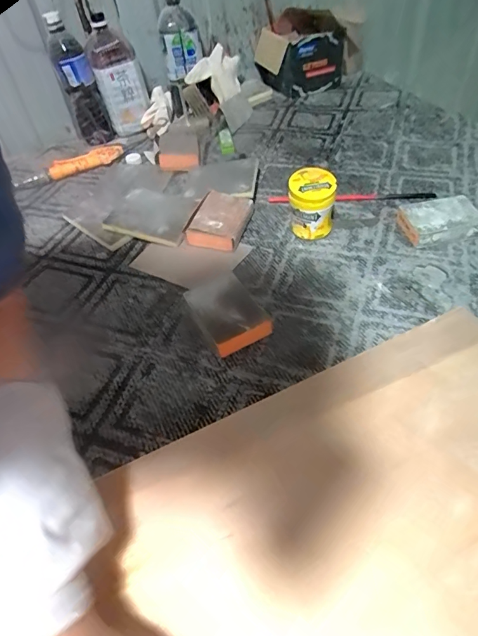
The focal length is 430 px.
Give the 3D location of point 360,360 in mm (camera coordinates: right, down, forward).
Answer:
(130, 45, 458)

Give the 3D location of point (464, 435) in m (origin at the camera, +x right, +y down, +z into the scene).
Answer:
(0.205, 0.106, 0.388)

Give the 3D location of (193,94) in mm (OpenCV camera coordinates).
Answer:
(-93, -459, 878)

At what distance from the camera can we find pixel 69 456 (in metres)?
0.284

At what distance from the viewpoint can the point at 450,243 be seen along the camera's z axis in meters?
0.588

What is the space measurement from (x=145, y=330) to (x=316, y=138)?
548 millimetres

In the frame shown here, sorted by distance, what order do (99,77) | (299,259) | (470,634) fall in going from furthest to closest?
(99,77) > (299,259) > (470,634)

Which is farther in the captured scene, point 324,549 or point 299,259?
point 299,259

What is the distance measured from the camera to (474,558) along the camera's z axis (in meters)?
0.325

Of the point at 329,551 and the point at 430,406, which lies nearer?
the point at 329,551

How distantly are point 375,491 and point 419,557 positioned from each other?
0.054 m

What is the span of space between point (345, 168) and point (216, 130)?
11.02 inches

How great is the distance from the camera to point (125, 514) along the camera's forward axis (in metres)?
0.365

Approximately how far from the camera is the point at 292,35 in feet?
3.006

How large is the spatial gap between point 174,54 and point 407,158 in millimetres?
513

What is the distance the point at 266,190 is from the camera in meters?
0.722

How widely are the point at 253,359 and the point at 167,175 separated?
443 millimetres

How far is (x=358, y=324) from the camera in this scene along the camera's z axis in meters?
0.508

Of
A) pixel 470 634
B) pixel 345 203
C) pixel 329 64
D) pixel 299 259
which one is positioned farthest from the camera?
pixel 329 64

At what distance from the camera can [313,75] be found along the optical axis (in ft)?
3.285

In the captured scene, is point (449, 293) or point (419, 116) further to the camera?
point (419, 116)

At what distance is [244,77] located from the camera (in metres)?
1.002

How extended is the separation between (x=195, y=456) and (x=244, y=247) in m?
0.329
